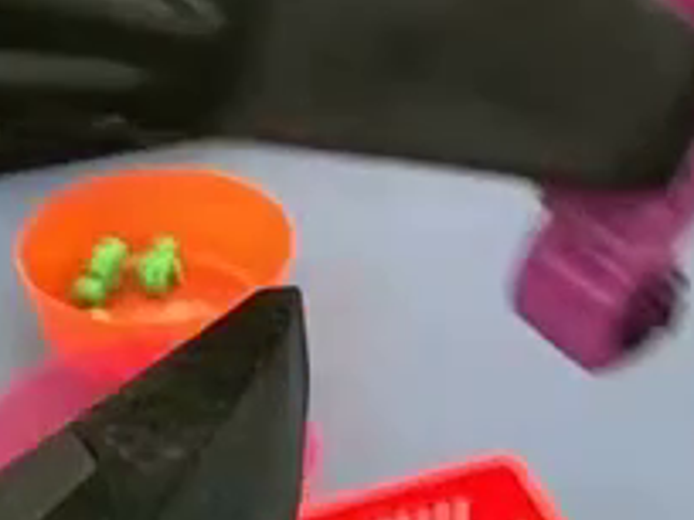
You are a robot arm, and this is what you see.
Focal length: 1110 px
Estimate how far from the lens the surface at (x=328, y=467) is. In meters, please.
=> 0.44 m.
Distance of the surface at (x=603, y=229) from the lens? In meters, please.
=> 0.09 m.
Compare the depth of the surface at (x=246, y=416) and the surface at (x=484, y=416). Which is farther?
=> The surface at (x=484, y=416).
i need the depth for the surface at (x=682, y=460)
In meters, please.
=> 0.45 m.
